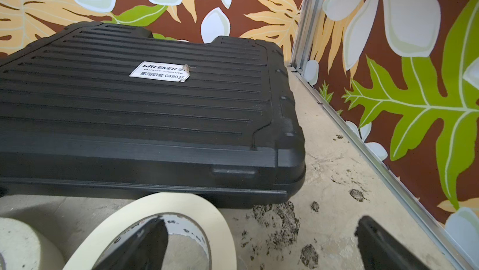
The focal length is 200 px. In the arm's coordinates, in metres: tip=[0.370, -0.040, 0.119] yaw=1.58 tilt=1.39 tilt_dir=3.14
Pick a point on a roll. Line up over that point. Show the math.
Roll: pixel (222, 233)
Where the gripper would land: (254, 255)
Error right in the image ≈ -0.023 m
Error up in the image ≈ 0.028 m
Image right, in the arm's axes = (cos(yaw), sin(yaw)) = (cos(1.58), sin(1.58)) = (-0.009, 1.000)
Image up, in the arm's axes = (-sin(yaw), cos(yaw)) = (-1.000, -0.009)
Move = error right * image right + error up * image up = -0.023 * (-0.009, 1.000) + 0.028 * (-1.000, -0.009) = (-0.028, -0.023) m
Goal = tip + move = (0.370, -0.040) + (-0.028, -0.023) = (0.342, -0.063) m
Distance to move = sqrt((-0.028)^2 + (-0.023)^2) = 0.036 m
Already lined up (within 0.02 m)? 0.036 >= 0.02, so no
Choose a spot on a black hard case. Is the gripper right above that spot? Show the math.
Black hard case: pixel (130, 110)
Where the gripper would land: (254, 255)
Error right in the image ≈ -0.123 m
Error up in the image ≈ 0.107 m
Image right, in the arm's axes = (cos(yaw), sin(yaw)) = (cos(1.58), sin(1.58)) = (-0.009, 1.000)
Image up, in the arm's axes = (-sin(yaw), cos(yaw)) = (-1.000, -0.009)
Move = error right * image right + error up * image up = -0.123 * (-0.009, 1.000) + 0.107 * (-1.000, -0.009) = (-0.106, -0.124) m
Goal = tip + move = (0.370, -0.040) + (-0.106, -0.124) = (0.264, -0.164) m
Distance to move = sqrt((-0.106)^2 + (-0.124)^2) = 0.163 m
Lined up (within 0.02 m)? 0.163 >= 0.02, so no
